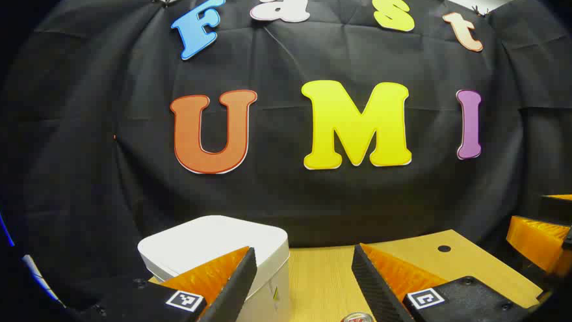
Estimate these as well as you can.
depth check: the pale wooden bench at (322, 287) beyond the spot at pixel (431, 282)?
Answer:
Yes
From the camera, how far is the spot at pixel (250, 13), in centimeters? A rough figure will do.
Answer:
About 58 centimeters
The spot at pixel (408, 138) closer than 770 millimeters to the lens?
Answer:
Yes
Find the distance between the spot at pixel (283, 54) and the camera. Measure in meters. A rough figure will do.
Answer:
About 0.58 meters
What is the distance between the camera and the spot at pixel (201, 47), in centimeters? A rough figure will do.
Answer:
About 62 centimeters
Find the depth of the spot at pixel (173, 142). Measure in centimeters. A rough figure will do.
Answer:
About 62 centimeters
